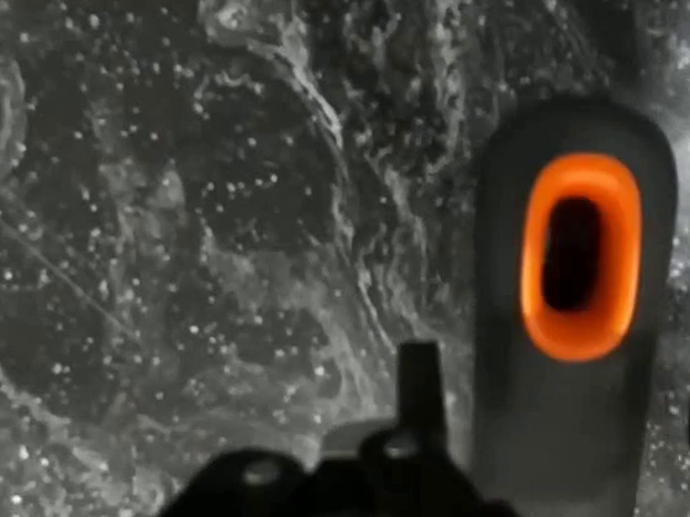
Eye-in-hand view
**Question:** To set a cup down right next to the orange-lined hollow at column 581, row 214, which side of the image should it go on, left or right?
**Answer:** right

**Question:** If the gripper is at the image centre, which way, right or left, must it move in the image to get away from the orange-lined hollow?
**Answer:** left

